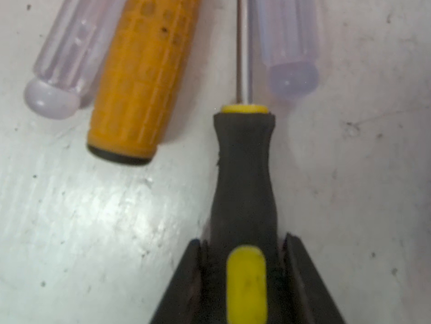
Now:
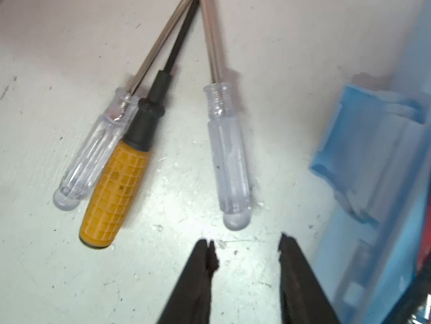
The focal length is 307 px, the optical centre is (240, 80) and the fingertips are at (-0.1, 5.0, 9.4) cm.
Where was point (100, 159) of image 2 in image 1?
[109, 7]
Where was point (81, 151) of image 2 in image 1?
[71, 2]
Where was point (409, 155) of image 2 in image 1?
out of view
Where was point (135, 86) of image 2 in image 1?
out of view
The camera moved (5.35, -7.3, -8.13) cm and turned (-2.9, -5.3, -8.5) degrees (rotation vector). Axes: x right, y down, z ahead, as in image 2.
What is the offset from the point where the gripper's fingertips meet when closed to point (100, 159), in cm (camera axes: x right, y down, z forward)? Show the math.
Same point in image 1: (109, 7)
Lens distortion: small
Without the rotation = (109, 7) rotated by (2.9, 5.3, 8.5) degrees = (153, -23)
Shift in y = -23 − 159 = -182 px
Pixels from centre = -23 − 80 = -103 px
Depth = (focal length × move down − pixels from centre × move ahead) ÷ shift = (307 × (-7.3) − (-103) × (-8.13)) ÷ (-182) = (-2241.1 − 837.39) ÷ (-182) = -3078.49 ÷ (-182) = 16.9 cm
Right of the camera ≈ -7.7 cm
Down from the camera ≈ 4.1 cm
Offset = (right, down, depth) − fingertips = (-7.7, 4.1, 16.9) − (-0.1, 5.0, 9.4) = (-7.6, -0.9, 7.5) cm
Between the fingers? no
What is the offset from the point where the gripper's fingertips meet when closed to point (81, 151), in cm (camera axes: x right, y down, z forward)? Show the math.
Same point in image 1: (71, 2)
Lens distortion: small
Without the rotation = (71, 2) rotated by (2.9, 5.3, 8.5) degrees = (118, -33)
Shift in y = -33 − 151 = -184 px
Pixels from centre = -33 − 80 = -113 px
Depth = (focal length × move down − pixels from centre × move ahead) ÷ shift = (307 × (-7.3) − (-113) × (-8.13)) ÷ (-184) = (-2241.1 − 918.69) ÷ (-184) = -3159.79 ÷ (-184) = 17.2 cm
Right of the camera ≈ -8.9 cm
Down from the camera ≈ 3.8 cm
Offset = (right, down, depth) − fingertips = (-8.9, 3.8, 17.2) − (-0.1, 5.0, 9.4) = (-8.8, -1.2, 7.8) cm
Between the fingers? no
